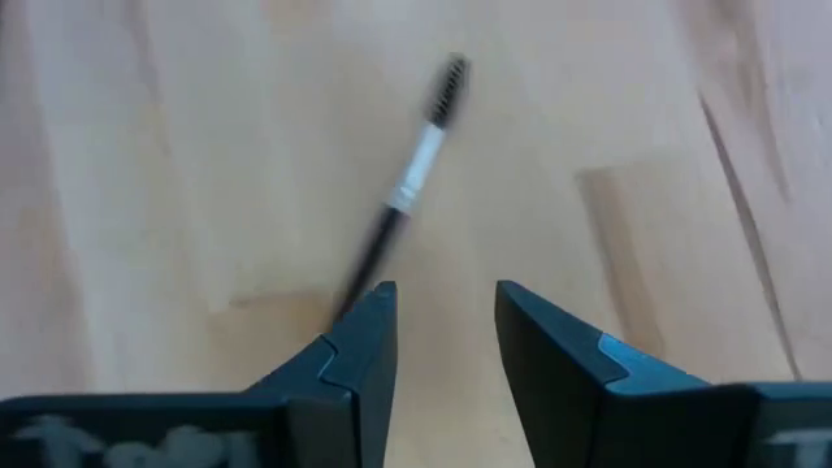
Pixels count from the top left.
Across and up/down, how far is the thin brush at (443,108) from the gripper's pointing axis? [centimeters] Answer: 0.1 cm left and 4.4 cm up
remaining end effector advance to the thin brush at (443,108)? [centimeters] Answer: 4.8 cm
